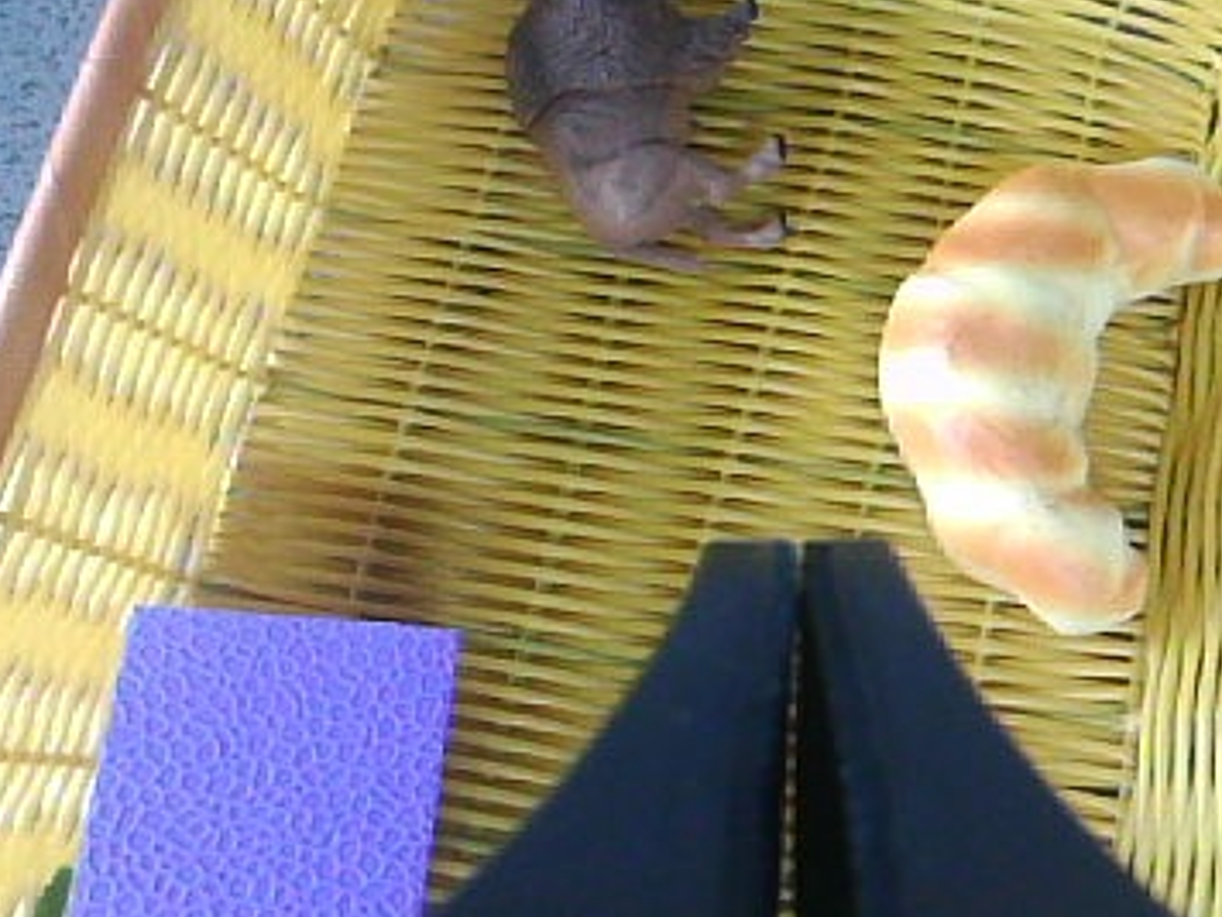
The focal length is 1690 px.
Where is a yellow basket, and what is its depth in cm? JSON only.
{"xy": [314, 358], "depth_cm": 39.8}
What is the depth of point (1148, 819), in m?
0.369
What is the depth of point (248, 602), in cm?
37.7
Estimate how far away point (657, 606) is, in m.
0.385
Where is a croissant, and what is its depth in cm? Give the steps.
Position in the image: (993, 327)
Edge pixels: (978, 576), (1105, 166)
Size in the image = √((1105 − 978)² + (576 − 166)²) = 429 px
True size ≈ 9.8 cm
Depth = focal length × true size ÷ size in the image = 1690 × 9.8 ÷ 429 = 38.6 cm
